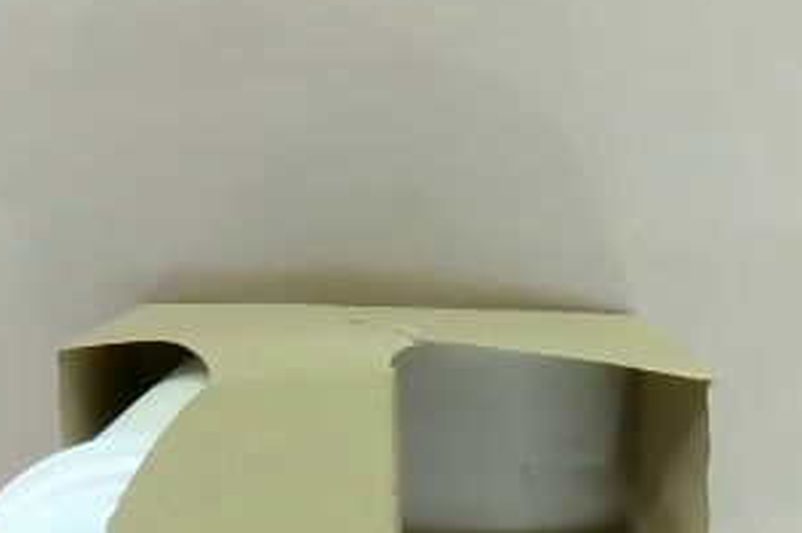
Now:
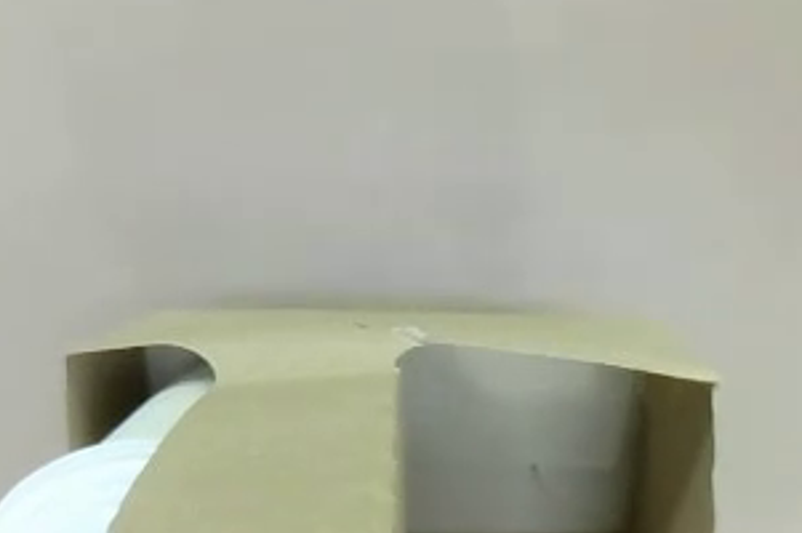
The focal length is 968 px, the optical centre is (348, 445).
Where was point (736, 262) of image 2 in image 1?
out of view
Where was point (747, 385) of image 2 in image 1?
out of view
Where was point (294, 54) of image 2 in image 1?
[753, 379]
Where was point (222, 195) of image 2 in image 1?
out of view
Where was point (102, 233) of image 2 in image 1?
out of view
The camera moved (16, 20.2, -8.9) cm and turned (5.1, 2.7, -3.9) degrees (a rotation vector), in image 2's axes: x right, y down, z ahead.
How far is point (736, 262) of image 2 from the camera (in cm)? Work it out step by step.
Match in image 1: out of view, so can't triangulate
Estimated depth ≈ 45.0 cm
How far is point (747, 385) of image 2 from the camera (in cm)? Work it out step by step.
Match in image 1: out of view, so can't triangulate
Estimated depth ≈ 46.0 cm
